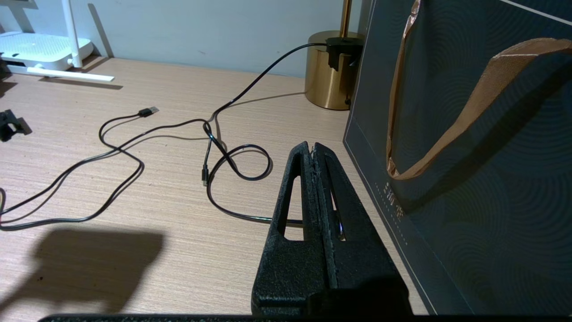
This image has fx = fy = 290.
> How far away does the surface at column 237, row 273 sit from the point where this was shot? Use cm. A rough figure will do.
about 30 centimetres
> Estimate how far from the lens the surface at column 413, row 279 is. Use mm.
about 302 millimetres
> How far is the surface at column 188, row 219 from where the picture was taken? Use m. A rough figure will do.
about 0.35 metres
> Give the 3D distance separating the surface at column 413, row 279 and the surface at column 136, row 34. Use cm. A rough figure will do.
about 71 centimetres
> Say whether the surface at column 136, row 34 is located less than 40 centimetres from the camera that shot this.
no
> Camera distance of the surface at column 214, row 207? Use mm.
about 368 millimetres
